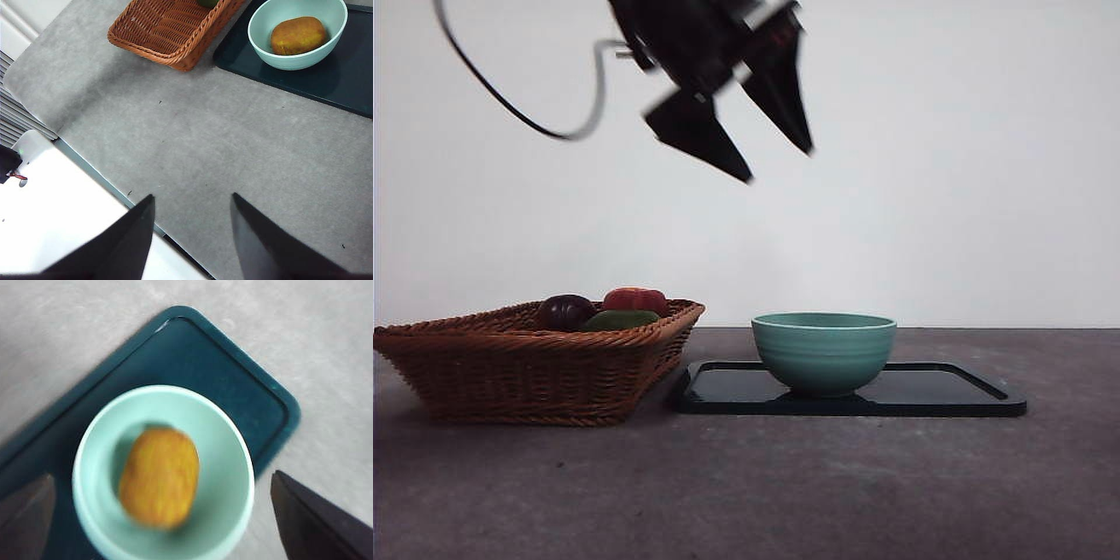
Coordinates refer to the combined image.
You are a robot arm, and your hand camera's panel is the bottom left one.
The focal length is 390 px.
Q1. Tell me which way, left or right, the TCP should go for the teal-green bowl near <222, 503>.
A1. Right.

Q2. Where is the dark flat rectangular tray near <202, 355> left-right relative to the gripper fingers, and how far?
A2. 3.5 cm right.

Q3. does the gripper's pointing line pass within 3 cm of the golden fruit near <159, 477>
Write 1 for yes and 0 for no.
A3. 0

